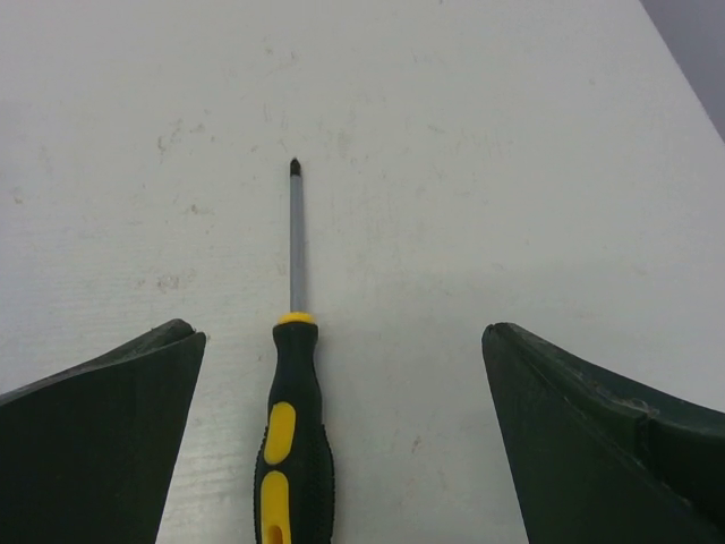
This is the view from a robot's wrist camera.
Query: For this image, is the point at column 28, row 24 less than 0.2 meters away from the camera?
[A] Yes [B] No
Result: B
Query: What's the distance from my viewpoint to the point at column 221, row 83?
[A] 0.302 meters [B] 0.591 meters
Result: A
